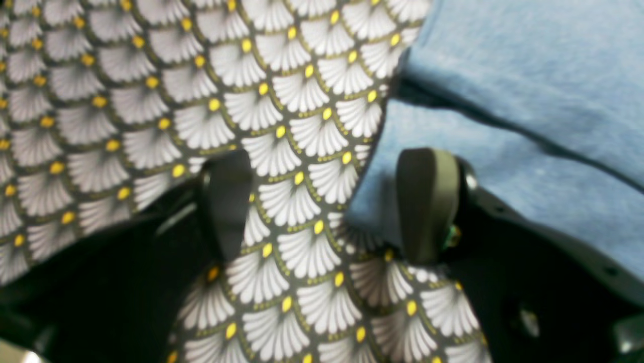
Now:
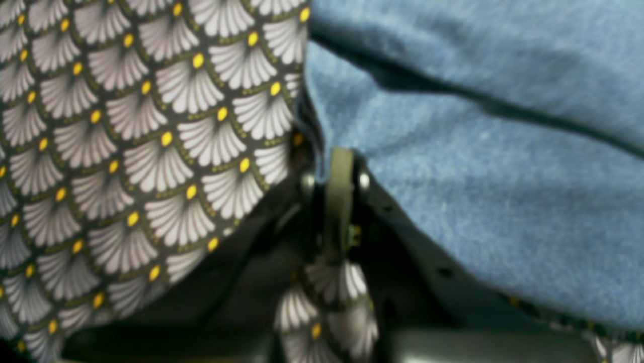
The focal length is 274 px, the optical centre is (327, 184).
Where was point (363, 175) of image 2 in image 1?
moved
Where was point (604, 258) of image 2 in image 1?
out of view
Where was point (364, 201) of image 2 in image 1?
on the gripper
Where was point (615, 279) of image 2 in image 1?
out of view
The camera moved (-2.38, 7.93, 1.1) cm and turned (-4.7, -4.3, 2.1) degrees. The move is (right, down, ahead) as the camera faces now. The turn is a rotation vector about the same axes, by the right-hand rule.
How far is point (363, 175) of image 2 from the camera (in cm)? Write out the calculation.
Same point in image 1: it moved, so can't triangulate
Depth by eye: about 9.7 cm
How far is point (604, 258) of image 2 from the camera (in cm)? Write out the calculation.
Same point in image 1: out of view, so can't triangulate
Depth by eye: about 11.1 cm
